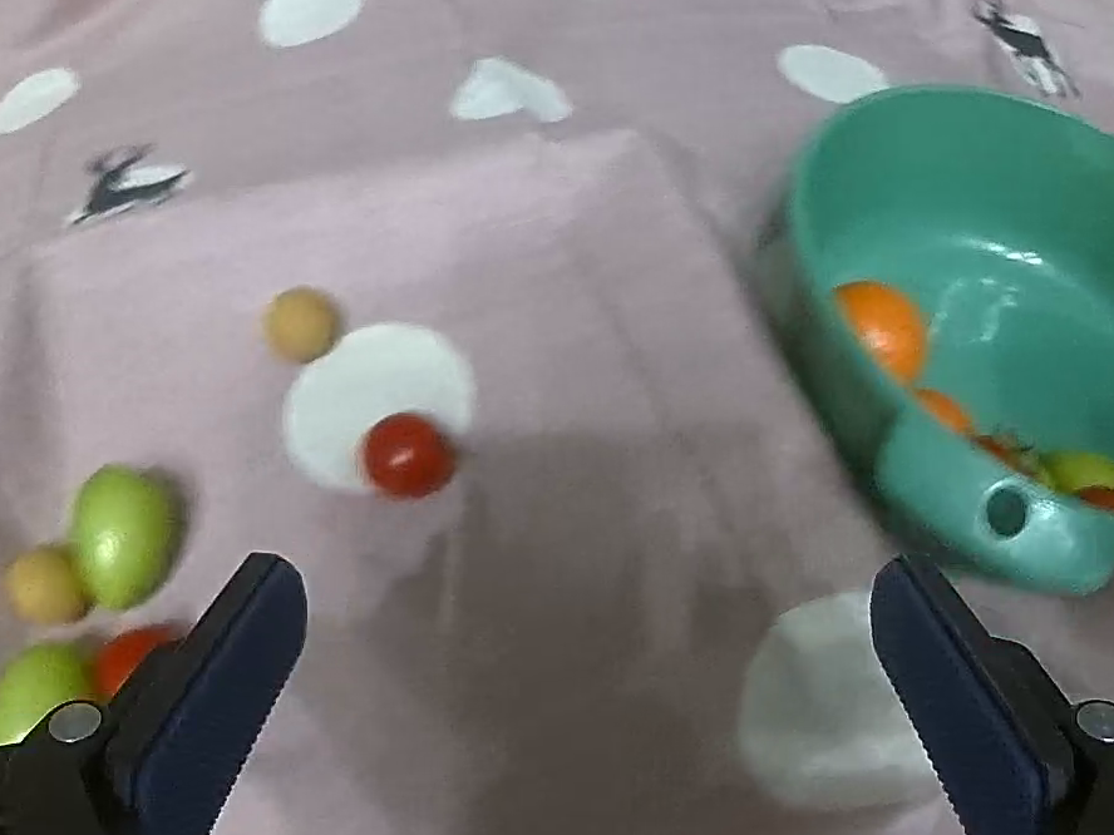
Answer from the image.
Does nudging the green fruit @ 126,537 toward the left edge of the picture mean closing in on the tan ball-shaped fruit @ 302,326 sideways?
A. yes B. no
Answer: B
If the green fruit @ 126,537 were pushed sideways toward the image's nearest edge, would it go left or right?
A. left B. right
Answer: A
Would the centre of the photo get closer to the tan ball-shaped fruit @ 302,326 if the tan ball-shaped fruit @ 302,326 were nudged slightly leftward?
A. no B. yes
Answer: A
